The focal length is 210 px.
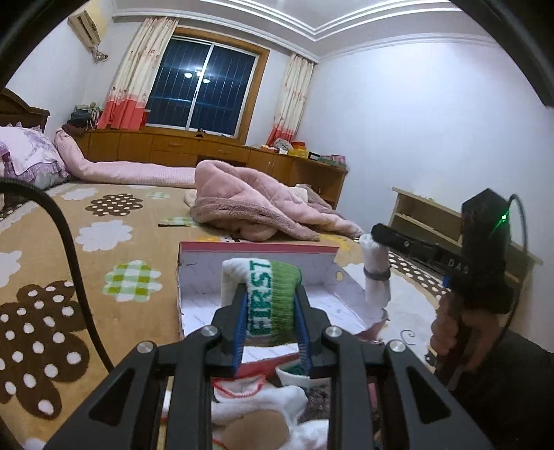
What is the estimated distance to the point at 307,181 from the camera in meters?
2.441

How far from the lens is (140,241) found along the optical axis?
430mm

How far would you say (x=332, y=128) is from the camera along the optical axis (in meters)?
2.228

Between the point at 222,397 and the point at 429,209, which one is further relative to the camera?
the point at 429,209

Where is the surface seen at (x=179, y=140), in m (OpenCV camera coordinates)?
(-0.963, -1.052, 2.009)

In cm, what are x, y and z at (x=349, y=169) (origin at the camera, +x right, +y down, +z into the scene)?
(86.6, -71.0, 203.7)

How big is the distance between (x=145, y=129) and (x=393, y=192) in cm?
272.9

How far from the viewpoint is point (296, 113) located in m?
2.697

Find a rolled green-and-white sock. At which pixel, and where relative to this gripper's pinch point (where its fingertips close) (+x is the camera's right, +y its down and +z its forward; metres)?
(266, 298), offset (0.000, -0.003, -0.023)

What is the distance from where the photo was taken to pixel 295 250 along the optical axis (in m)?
0.351

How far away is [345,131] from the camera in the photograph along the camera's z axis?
2054 millimetres

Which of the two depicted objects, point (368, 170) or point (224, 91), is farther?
point (224, 91)

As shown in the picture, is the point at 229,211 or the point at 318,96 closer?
the point at 229,211

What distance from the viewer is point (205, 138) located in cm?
214.8

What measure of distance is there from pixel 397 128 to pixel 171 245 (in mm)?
1985

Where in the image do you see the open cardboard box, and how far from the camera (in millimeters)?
(207, 284), 317 millimeters

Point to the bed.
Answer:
[45, 277]

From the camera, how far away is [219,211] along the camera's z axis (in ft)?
1.802

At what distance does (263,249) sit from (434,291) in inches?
22.27

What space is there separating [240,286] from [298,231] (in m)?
0.552
